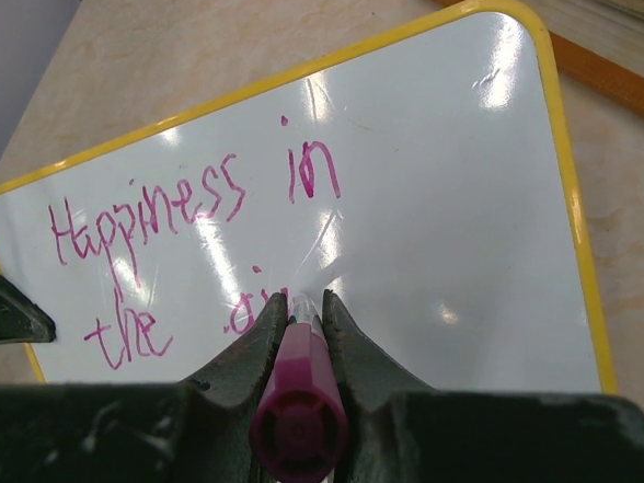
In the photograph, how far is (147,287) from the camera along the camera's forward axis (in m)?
0.253

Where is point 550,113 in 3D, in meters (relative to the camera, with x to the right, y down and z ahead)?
(0.089, -0.050, 0.167)

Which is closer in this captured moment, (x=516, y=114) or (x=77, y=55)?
(x=516, y=114)

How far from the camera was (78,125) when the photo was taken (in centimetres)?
61.2

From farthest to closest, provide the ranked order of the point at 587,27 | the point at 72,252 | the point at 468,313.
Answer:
the point at 587,27
the point at 72,252
the point at 468,313

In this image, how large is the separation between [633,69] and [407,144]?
23.8cm

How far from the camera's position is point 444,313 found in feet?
0.646

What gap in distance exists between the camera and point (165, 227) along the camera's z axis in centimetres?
23.9

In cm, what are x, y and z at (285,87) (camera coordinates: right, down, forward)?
(-1.7, -7.2, 19.9)

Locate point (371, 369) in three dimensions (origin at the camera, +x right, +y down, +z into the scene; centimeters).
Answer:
(1.0, 2.5, 8.4)

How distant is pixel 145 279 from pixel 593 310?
230 mm

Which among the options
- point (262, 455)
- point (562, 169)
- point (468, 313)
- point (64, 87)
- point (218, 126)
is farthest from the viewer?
point (64, 87)

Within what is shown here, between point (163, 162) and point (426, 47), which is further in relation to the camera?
point (163, 162)

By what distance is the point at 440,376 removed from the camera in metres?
0.204

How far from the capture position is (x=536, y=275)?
18.0 cm

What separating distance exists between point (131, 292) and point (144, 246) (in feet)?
0.106

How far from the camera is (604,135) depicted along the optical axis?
12.00 inches

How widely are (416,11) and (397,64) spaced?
0.955ft

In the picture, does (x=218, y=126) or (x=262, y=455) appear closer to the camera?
(x=262, y=455)

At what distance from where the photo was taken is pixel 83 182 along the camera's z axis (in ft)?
0.822

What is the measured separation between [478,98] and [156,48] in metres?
0.559

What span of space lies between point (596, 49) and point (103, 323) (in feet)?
1.329

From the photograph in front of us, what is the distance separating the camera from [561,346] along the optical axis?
18.3cm
